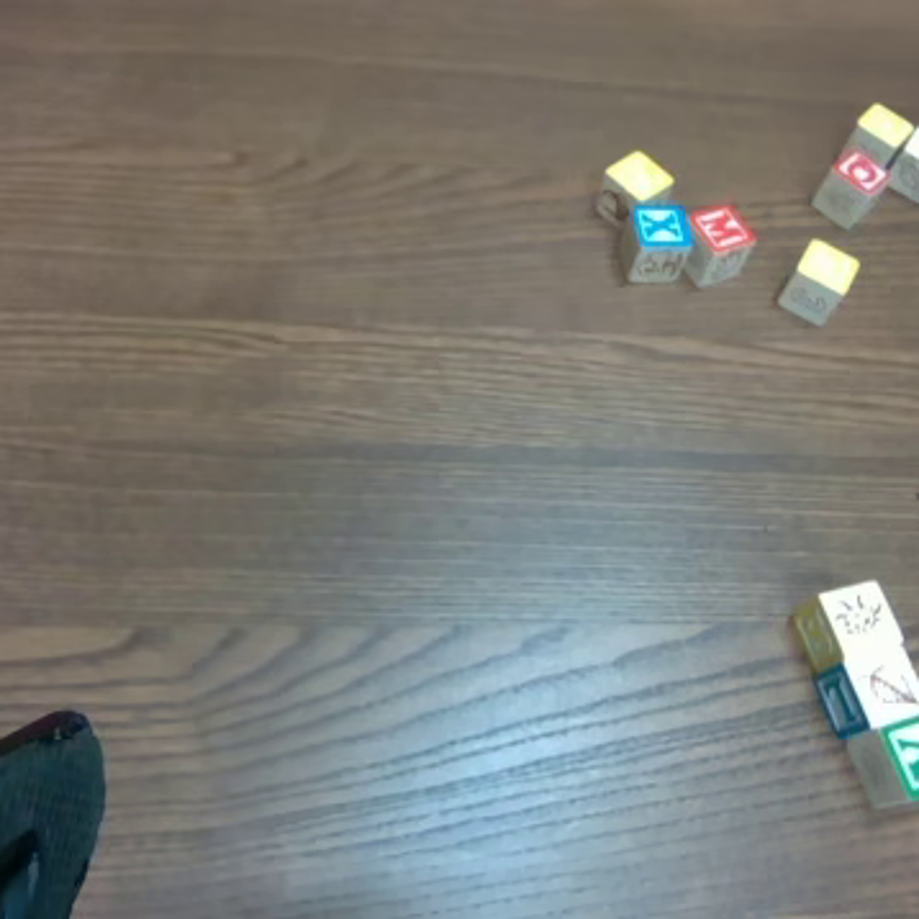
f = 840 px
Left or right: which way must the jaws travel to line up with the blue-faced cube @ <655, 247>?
right
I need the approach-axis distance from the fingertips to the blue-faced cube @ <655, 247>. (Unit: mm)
388
